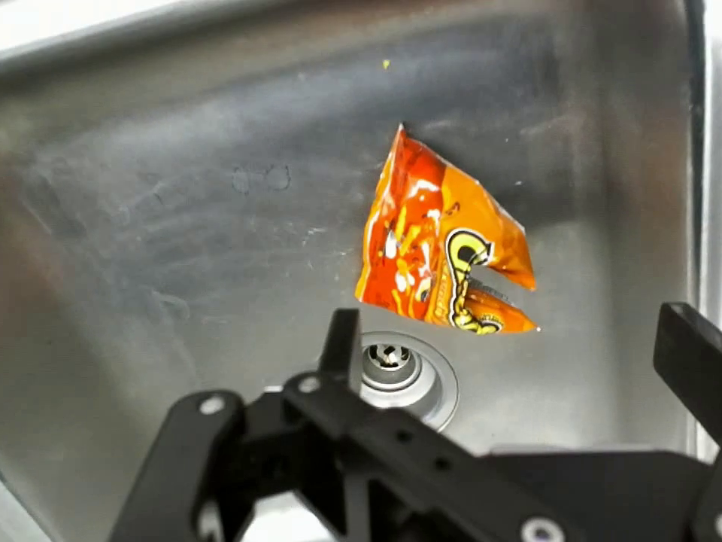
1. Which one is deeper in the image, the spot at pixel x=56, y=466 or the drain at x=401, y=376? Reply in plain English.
The more distant is the drain at x=401, y=376.
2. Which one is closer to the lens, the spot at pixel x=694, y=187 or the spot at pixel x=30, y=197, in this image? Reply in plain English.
The spot at pixel x=694, y=187 is in front.
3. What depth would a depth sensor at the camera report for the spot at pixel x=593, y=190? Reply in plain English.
The spot at pixel x=593, y=190 sits about 32.6 cm away.
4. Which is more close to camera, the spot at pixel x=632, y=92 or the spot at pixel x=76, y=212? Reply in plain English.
That would be the spot at pixel x=632, y=92.
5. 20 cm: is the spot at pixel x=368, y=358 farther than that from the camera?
Yep.
